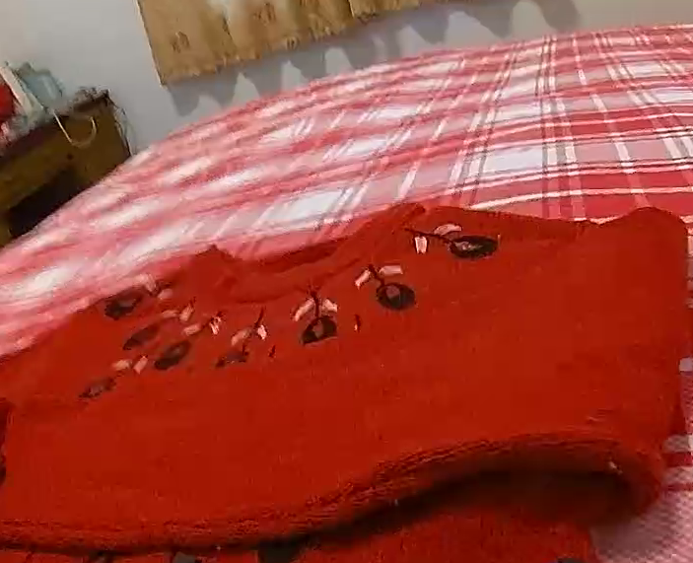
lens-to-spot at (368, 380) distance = 239 mm
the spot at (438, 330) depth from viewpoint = 254 mm
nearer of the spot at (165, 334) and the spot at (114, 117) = the spot at (165, 334)
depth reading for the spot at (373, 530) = 169 mm
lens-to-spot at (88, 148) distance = 2289 mm
